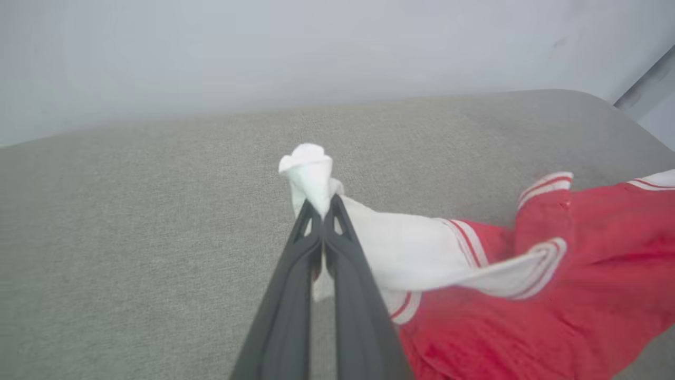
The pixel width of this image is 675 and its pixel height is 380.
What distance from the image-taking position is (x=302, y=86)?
1.721ft

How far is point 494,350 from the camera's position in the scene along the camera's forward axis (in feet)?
0.613

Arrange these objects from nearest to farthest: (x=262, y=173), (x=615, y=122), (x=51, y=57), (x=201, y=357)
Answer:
(x=201, y=357), (x=262, y=173), (x=51, y=57), (x=615, y=122)

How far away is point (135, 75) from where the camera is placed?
427 millimetres

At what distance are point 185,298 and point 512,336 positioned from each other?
0.832ft

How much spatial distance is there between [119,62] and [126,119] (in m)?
0.116

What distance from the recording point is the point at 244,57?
0.452 metres

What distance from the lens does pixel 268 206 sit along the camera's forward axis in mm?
258

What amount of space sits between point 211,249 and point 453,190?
257mm

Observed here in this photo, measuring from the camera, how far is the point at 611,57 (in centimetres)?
69.2

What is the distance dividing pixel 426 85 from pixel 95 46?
2.072 ft

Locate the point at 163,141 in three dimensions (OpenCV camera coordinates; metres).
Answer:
(-0.217, -0.051, 0.319)

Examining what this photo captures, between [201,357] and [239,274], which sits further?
[239,274]

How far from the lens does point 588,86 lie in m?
0.762

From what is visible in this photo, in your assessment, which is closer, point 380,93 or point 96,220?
point 96,220

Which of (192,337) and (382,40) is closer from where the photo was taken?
(192,337)

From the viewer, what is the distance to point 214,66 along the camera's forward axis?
0.450 m

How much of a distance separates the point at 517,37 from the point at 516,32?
0.043 ft

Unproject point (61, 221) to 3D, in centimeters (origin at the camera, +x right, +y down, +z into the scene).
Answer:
(-26.4, 3.8, 23.5)

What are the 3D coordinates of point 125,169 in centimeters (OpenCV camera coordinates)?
(-23.7, -1.5, 28.4)

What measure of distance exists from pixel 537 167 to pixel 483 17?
0.369 meters

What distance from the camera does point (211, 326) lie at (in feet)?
0.625

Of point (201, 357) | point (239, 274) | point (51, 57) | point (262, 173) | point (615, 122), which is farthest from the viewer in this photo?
point (615, 122)
